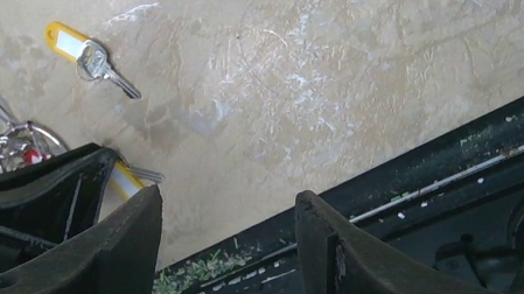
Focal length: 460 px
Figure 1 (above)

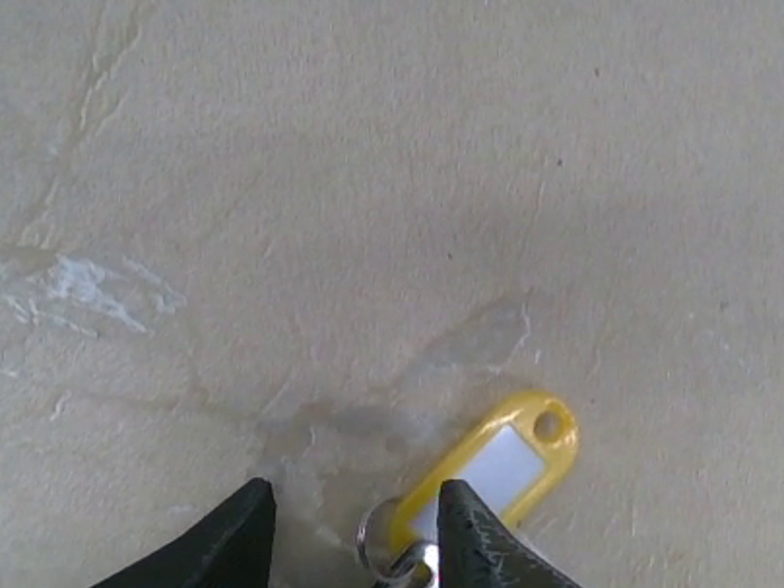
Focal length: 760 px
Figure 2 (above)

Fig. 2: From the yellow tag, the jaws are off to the left as seen in the photo.
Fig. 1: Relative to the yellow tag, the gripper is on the right.
